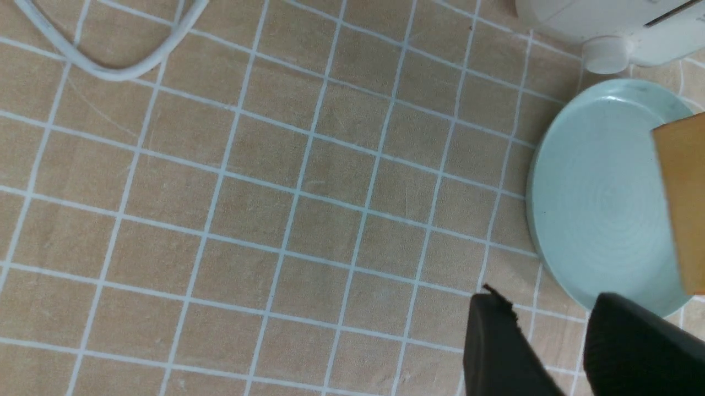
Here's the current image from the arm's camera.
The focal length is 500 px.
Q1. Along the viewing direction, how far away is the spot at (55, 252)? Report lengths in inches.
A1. Close to 10.8 inches.

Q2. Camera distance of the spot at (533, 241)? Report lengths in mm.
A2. Maybe 370 millimetres.

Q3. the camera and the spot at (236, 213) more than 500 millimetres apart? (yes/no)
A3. No.

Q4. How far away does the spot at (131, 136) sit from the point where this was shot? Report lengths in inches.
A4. About 11.3 inches.

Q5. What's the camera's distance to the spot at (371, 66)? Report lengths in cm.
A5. The spot at (371, 66) sits about 34.0 centimetres away.

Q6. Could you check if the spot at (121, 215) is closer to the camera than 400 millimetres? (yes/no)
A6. Yes.

